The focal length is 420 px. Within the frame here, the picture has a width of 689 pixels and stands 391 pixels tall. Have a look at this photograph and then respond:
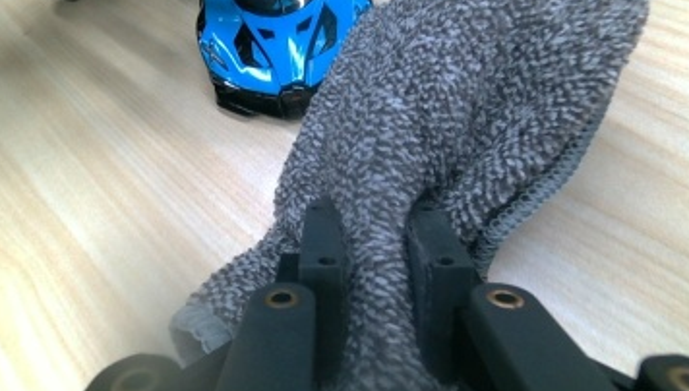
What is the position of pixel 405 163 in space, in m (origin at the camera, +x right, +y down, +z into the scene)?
(0.012, -0.006, 0.085)

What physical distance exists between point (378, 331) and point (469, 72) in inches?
2.27

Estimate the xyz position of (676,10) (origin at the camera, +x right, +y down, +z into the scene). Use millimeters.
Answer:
(119, -66, 156)

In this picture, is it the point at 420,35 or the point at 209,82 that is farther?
the point at 209,82

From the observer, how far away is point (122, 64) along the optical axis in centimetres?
18.6

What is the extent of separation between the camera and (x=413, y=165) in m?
0.086

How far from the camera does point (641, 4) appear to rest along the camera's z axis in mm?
95

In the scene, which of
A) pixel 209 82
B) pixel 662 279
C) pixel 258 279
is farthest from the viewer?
pixel 209 82

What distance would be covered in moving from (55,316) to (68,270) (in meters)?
0.016

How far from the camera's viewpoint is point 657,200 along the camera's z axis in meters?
0.127

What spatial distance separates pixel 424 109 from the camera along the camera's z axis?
8.9 centimetres

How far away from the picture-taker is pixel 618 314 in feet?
0.378

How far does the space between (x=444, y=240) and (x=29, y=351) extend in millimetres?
141

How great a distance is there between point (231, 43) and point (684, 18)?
162 millimetres

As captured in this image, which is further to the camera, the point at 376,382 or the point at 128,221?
the point at 128,221

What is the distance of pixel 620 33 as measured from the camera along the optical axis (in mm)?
93

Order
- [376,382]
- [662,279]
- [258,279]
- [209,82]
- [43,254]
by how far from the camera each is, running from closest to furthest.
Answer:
[376,382] < [258,279] < [662,279] < [43,254] < [209,82]

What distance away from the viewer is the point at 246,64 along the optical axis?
15.3cm

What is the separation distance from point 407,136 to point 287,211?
3.2 cm

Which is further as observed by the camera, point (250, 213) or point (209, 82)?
point (209, 82)

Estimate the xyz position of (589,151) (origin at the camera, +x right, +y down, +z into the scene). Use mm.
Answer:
(78, -14, 137)

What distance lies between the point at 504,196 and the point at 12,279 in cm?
16.6

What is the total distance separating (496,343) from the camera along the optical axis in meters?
0.058
